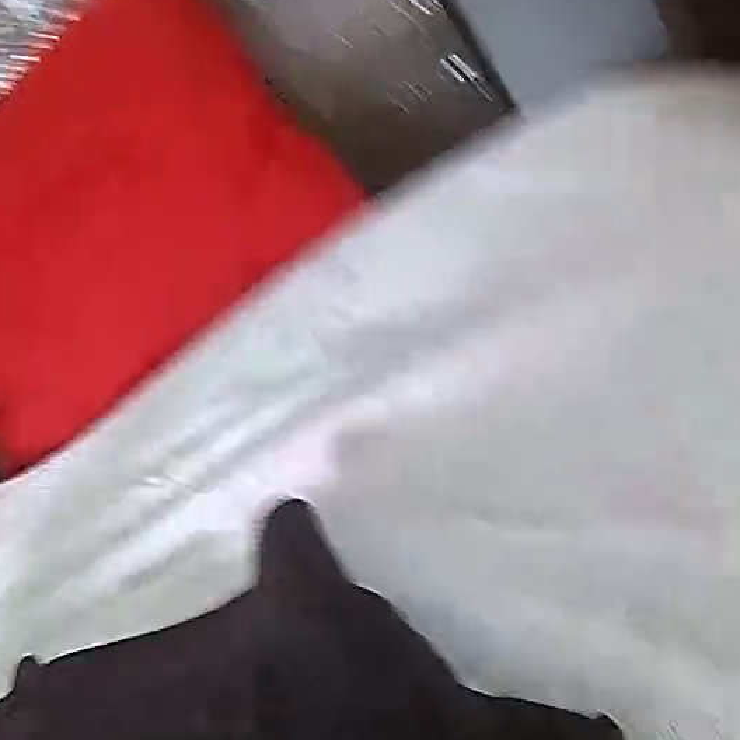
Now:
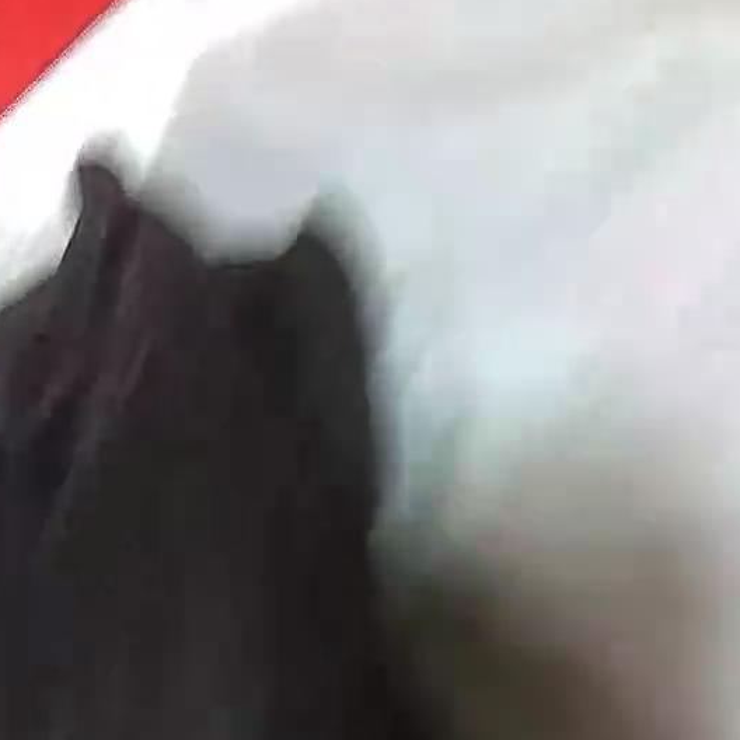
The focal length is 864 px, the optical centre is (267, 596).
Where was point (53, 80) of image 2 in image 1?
[149, 410]
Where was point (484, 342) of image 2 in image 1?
out of view
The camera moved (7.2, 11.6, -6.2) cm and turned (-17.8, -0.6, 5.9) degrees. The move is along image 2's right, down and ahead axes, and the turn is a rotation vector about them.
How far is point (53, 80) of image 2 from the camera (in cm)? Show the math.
Same point in image 1: (149, 410)
Lens distortion: too large to triangulate
Depth ~ 57.6 cm
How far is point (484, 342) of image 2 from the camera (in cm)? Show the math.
Same point in image 1: out of view, so can't triangulate
Depth ~ 21.3 cm
